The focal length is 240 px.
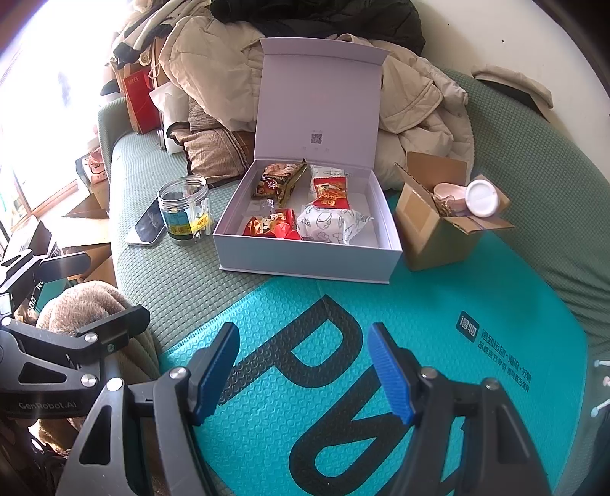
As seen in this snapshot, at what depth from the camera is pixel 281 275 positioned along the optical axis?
11.57 inches

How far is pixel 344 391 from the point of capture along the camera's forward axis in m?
0.208

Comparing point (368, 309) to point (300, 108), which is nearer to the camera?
point (368, 309)

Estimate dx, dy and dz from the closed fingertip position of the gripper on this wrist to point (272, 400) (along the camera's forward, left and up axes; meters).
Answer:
(0.068, 0.030, -0.095)

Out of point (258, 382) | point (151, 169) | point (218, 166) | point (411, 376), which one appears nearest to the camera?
point (411, 376)

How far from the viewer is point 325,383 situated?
8.38 inches

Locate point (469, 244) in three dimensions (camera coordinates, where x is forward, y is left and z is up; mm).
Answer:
(309, -269, 31)

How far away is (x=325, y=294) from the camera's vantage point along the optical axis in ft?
0.925

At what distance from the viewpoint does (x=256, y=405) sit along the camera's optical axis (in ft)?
0.629

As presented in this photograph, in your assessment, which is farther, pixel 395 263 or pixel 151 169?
pixel 151 169

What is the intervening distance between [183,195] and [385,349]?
0.355 meters

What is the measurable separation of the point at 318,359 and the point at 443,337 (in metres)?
0.163

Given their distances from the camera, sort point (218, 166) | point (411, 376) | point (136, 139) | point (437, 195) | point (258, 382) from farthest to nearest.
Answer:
1. point (136, 139)
2. point (218, 166)
3. point (437, 195)
4. point (258, 382)
5. point (411, 376)

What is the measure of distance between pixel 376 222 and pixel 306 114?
23.1 cm

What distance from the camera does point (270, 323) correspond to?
251mm

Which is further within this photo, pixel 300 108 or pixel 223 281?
pixel 300 108

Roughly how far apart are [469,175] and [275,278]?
0.490 meters

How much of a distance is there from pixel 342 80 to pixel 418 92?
0.610 ft

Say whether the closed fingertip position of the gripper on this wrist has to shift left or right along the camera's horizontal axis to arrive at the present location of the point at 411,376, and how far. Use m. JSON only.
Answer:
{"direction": "right", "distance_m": 0.039}

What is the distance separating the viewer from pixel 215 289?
0.915 ft

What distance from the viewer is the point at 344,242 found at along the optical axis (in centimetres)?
29.0

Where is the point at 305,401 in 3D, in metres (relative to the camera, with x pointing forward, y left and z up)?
(0.200, -0.003, -0.133)

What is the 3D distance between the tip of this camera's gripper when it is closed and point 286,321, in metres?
0.129

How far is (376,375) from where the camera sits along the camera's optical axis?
219mm

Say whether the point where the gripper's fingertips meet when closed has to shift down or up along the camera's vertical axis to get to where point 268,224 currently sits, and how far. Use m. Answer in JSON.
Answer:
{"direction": "up", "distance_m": 0.090}

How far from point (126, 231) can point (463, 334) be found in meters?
0.565

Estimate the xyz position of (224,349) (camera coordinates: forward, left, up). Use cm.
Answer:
(9.6, 3.5, -3.8)
